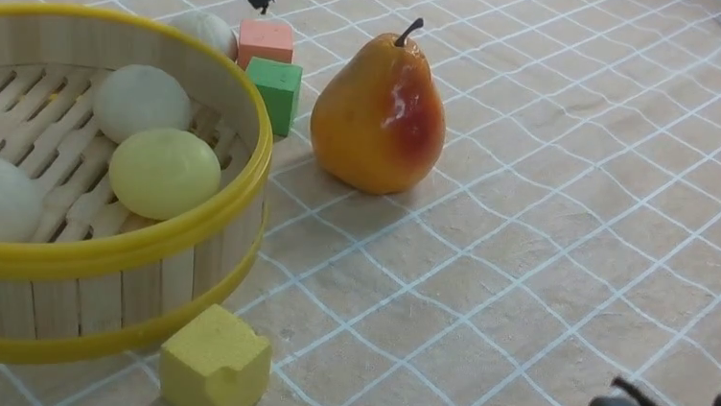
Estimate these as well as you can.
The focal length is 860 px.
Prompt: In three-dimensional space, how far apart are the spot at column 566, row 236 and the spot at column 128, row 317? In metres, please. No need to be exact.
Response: 0.29

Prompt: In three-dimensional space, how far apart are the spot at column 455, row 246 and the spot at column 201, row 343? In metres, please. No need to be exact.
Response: 0.20

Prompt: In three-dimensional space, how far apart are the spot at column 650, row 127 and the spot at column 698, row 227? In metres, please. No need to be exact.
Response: 0.13

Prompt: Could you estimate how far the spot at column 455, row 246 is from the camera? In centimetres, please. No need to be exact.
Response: 53

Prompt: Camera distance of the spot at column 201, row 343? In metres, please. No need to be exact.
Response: 0.37

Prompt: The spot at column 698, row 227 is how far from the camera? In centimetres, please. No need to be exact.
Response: 60

